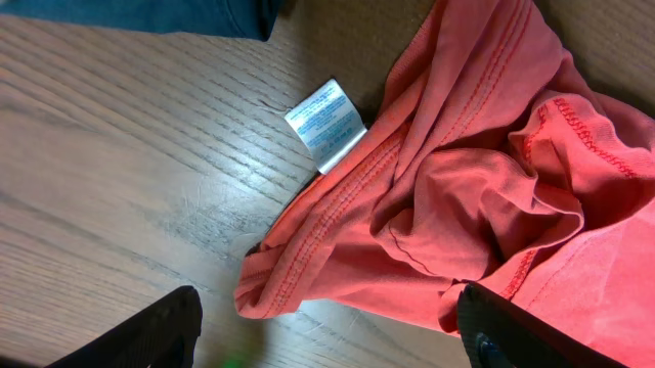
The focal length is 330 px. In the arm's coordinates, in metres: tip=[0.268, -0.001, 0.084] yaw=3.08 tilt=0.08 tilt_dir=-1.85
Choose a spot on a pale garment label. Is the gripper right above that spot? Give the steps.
Pale garment label: pixel (323, 119)
Spot straight below the gripper: (325, 193)
Gap right in the picture ≈ -0.001 m
Gap up in the picture ≈ 0.035 m
Picture right, in the arm's axes = (cos(yaw), sin(yaw)) = (cos(3.08), sin(3.08)) = (-0.998, 0.062)
Picture up, in the arm's axes = (-sin(yaw), cos(yaw)) = (-0.062, -0.998)
Move = gap right * picture right + gap up * picture up = -0.001 * (-0.998, 0.062) + 0.035 * (-0.062, -0.998) = (-0.001, -0.035) m
Target = tip + move = (0.268, -0.001) + (-0.001, -0.035) = (0.267, -0.036) m
Distance to move = sqrt((-0.001)^2 + (-0.035)^2) = 0.035 m
Lined up (within 0.02 m)? 0.035 >= 0.02, so no
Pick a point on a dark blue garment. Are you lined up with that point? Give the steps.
Dark blue garment: pixel (230, 18)
Spot straight below the gripper: (325, 193)
Gap right in the picture ≈ -0.036 m
Gap up in the picture ≈ 0.078 m
Picture right, in the arm's axes = (cos(yaw), sin(yaw)) = (cos(3.08), sin(3.08)) = (-0.998, 0.062)
Picture up, in the arm's axes = (-sin(yaw), cos(yaw)) = (-0.062, -0.998)
Move = gap right * picture right + gap up * picture up = -0.036 * (-0.998, 0.062) + 0.078 * (-0.062, -0.998) = (0.031, -0.080) m
Target = tip + move = (0.268, -0.001) + (0.031, -0.080) = (0.299, -0.081) m
Distance to move = sqrt(0.031^2 + (-0.080)^2) = 0.086 m
Lined up (within 0.02 m)? 0.086 >= 0.02, so no
